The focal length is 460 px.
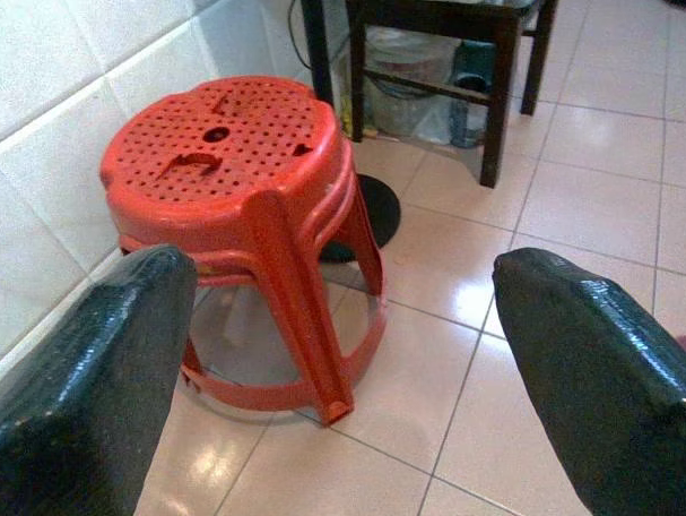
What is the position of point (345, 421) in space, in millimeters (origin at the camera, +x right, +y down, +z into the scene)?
(4, 275, 777)

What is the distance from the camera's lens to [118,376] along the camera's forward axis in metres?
0.06

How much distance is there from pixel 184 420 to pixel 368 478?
0.34 meters

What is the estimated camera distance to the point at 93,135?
636 mm

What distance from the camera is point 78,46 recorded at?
1.915ft

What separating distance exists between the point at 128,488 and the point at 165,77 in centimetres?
75.5

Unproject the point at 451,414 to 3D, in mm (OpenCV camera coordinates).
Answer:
(180, 259, 764)

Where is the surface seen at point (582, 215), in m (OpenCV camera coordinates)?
(0.509, -0.090, 0.970)

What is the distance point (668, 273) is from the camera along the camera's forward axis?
2.820 ft

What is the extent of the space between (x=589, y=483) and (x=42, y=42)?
689mm

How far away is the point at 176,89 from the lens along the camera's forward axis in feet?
2.41

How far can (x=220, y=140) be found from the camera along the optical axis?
0.54 m

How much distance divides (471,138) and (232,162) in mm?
769

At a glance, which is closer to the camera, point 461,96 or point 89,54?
point 89,54

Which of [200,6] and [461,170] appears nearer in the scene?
[200,6]

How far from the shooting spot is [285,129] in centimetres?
54.0

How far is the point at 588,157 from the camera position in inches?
42.37

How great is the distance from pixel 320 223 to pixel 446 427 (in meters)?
0.43

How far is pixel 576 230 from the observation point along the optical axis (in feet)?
3.11

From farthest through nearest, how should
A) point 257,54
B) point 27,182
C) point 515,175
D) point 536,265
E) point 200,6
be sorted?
point 515,175 > point 257,54 > point 200,6 > point 27,182 > point 536,265

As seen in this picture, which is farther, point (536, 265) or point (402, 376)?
point (402, 376)

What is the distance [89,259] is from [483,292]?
0.69 meters

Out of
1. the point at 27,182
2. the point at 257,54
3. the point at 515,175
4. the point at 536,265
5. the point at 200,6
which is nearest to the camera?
the point at 536,265
